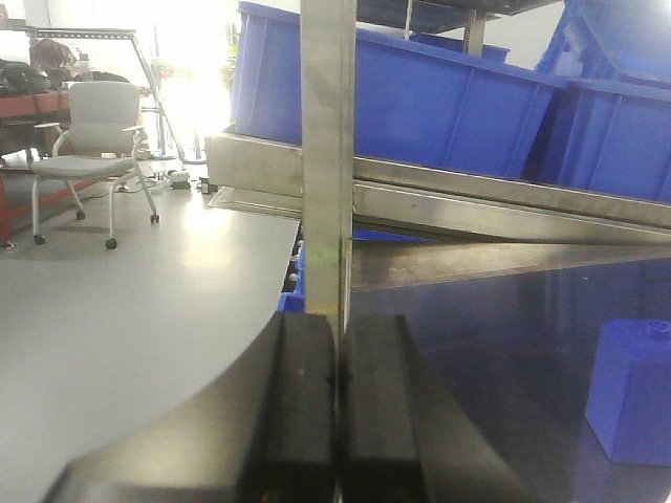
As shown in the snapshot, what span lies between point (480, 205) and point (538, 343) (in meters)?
0.268

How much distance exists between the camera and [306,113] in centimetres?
60.6

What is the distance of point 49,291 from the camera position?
2109 mm

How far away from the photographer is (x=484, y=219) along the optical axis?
0.662 metres

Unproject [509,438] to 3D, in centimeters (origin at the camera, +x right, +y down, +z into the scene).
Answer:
(11.1, 12.4, 31.2)

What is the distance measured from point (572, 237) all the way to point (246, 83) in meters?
0.468

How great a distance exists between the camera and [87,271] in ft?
7.537

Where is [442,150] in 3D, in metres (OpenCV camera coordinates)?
(0.173, -0.115, 0.747)

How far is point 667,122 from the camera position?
2.266 feet

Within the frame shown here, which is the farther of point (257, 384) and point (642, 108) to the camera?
point (642, 108)

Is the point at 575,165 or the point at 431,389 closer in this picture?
the point at 431,389

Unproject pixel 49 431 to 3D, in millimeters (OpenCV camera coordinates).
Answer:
(-692, 509, 1330)

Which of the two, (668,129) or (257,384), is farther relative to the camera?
(668,129)

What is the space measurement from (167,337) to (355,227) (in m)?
1.292

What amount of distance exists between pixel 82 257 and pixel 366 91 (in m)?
2.141

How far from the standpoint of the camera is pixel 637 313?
1.570 feet

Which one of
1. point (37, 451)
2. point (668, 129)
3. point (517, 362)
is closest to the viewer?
point (517, 362)

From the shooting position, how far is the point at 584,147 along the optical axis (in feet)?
2.313

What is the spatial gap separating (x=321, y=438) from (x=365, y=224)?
23.40 inches

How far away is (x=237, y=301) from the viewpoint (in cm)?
203.4

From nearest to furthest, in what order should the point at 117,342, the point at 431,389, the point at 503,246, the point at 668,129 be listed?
the point at 431,389 → the point at 503,246 → the point at 668,129 → the point at 117,342

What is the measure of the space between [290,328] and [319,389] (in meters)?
0.019

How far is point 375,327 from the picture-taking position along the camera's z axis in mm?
103
